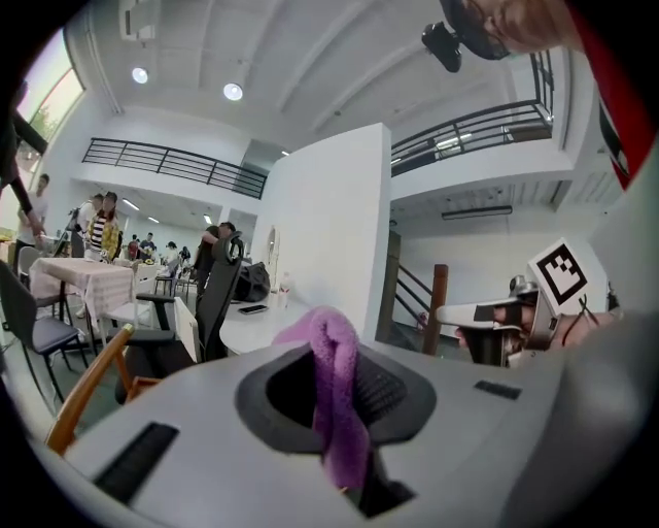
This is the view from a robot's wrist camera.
Between the point at column 305, row 229 and the point at column 425, row 172, the one lying at greater depth is the point at column 425, row 172.
The camera is separated from the point at column 259, row 215 by 3.7 m.
The actual distance between the point at column 305, row 229 and the point at column 259, row 215 is close to 2.9 m.
The distance of the point at column 414, row 249 from the point at column 238, row 165 is about 5.1 m.
The point at column 222, row 276 and the point at column 425, row 172 are 2.6 m apart.
